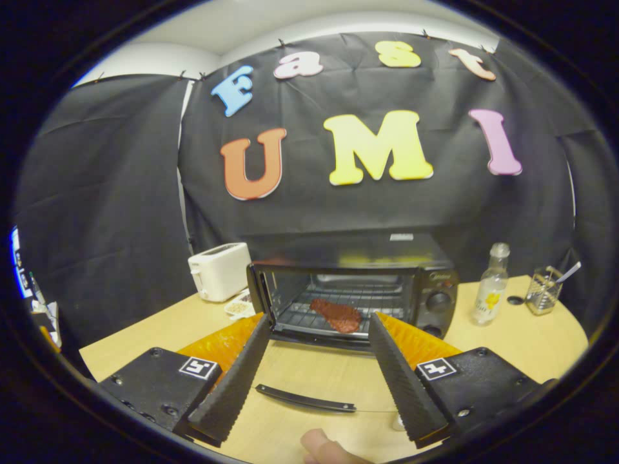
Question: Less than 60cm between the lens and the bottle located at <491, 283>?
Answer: yes

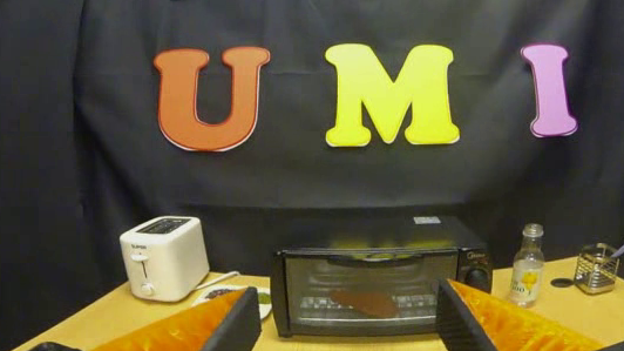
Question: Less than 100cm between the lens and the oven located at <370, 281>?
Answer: yes

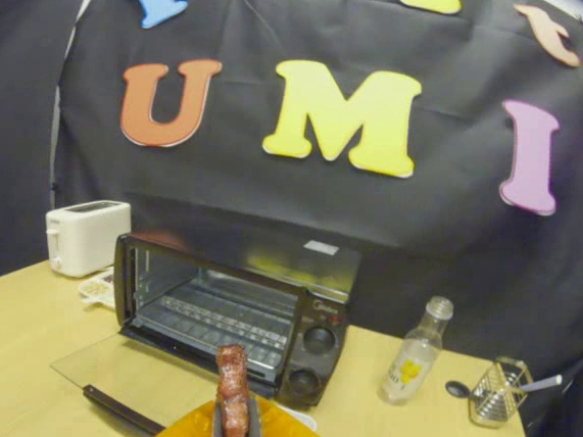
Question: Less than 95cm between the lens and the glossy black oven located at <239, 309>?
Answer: yes

